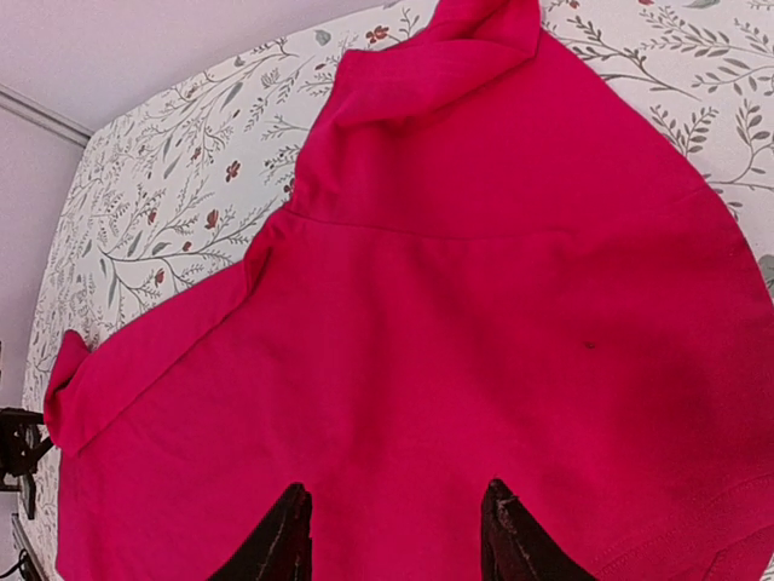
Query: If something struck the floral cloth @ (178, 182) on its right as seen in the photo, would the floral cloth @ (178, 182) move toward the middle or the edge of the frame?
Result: the edge
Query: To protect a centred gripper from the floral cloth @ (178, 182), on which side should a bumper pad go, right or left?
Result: left
